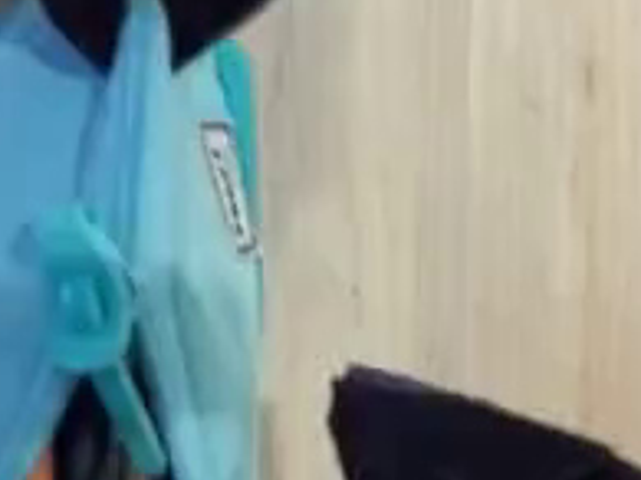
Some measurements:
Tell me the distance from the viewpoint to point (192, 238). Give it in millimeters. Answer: about 252 millimeters
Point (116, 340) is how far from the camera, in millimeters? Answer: about 220 millimeters
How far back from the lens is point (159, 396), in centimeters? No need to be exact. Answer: about 23 centimeters
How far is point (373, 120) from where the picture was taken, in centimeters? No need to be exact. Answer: about 36 centimeters
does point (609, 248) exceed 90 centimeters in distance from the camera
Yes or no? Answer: no
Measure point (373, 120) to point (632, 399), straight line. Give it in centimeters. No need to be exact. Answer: about 12 centimeters
